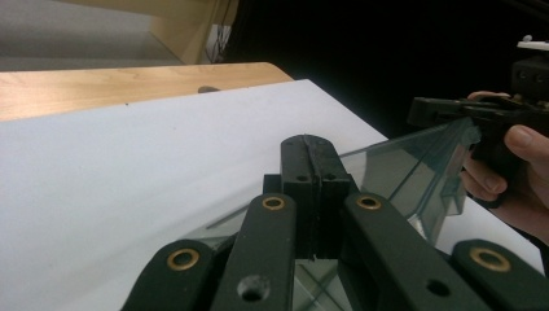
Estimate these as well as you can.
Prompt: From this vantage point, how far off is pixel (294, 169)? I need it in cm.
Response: 9.1 cm

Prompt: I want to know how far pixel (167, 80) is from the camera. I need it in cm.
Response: 41.1 cm

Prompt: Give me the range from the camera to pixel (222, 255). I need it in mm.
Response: 62 mm

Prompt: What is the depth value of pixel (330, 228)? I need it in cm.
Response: 8.3 cm

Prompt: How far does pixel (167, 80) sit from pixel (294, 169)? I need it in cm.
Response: 37.6 cm

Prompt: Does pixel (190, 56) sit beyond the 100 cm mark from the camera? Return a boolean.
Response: true

